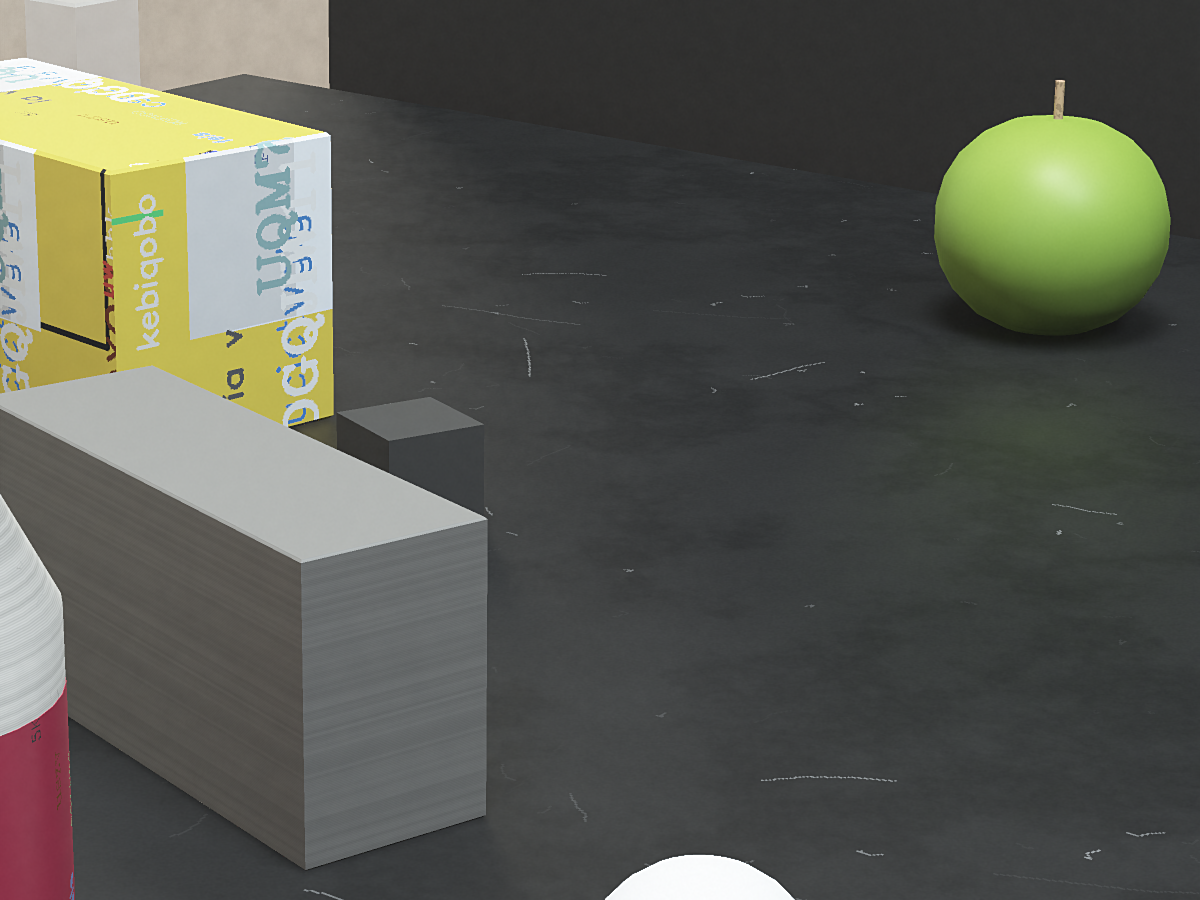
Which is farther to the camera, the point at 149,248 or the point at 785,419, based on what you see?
the point at 785,419

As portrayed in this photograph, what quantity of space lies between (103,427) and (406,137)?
0.509 m

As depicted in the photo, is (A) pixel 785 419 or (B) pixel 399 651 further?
(A) pixel 785 419

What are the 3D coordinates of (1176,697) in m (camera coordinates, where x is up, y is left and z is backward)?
(-0.047, -0.110, -0.591)

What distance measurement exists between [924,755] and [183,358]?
0.230 meters

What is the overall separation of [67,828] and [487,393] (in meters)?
0.366

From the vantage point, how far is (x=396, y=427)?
2.190ft

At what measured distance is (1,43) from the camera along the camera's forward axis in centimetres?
422.7

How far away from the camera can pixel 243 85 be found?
114.0 cm

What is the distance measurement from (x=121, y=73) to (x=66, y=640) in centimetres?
341.0

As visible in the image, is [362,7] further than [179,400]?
Yes

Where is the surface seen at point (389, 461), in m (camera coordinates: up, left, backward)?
(-0.002, 0.045, -0.660)

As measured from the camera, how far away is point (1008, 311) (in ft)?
2.677

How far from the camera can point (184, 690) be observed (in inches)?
21.06

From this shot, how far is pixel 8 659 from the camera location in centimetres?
39.5

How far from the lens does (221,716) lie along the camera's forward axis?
526mm

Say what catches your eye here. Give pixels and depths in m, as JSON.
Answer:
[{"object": "box", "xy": [163, 242], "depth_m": 0.703}]

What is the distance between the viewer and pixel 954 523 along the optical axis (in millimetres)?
686
